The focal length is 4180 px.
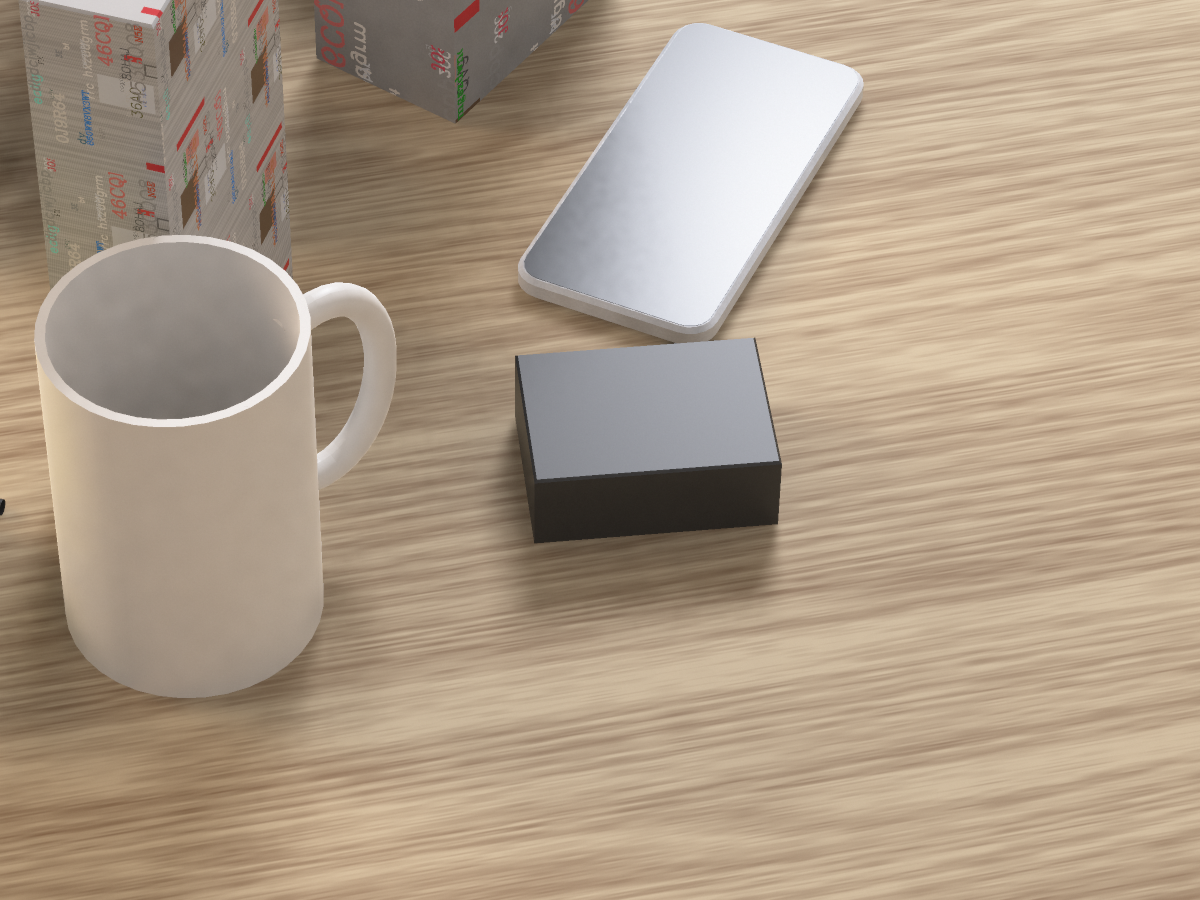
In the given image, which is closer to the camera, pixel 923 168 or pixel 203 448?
pixel 203 448

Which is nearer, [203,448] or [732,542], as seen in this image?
[203,448]

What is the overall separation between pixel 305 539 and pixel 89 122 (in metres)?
0.14

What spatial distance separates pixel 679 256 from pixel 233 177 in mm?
168

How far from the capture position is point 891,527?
128.2cm

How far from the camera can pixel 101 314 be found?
3.963 ft

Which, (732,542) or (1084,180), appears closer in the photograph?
(732,542)

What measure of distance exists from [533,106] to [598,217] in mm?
68

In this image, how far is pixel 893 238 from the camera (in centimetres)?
137.3

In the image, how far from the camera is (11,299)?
53.00 inches

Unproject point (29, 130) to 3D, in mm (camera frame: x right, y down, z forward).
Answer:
(-192, -107, 1403)

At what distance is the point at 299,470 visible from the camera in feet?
3.91

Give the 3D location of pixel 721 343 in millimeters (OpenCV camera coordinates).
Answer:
(38, -33, 1297)

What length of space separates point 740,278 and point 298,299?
8.26 inches

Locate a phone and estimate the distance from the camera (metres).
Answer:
(691, 184), 1.377 metres

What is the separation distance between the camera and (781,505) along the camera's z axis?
4.225 feet

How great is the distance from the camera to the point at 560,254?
4.438 ft

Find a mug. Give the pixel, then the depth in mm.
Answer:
[198, 496], 1169 mm

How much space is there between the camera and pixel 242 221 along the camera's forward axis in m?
1.28
